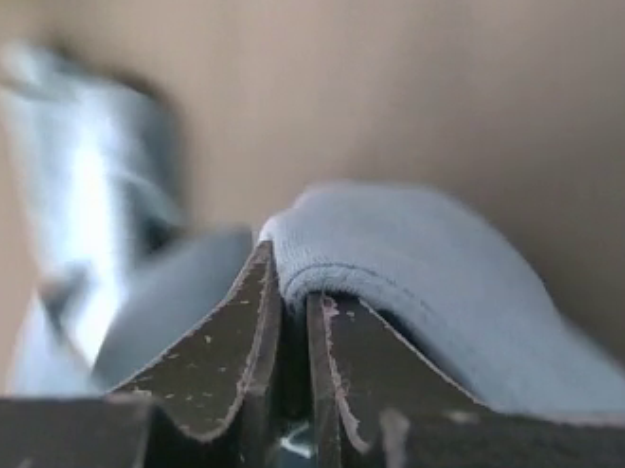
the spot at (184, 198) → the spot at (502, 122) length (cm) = 20.9
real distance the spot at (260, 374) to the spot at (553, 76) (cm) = 19.1
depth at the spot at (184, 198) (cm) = 41.5
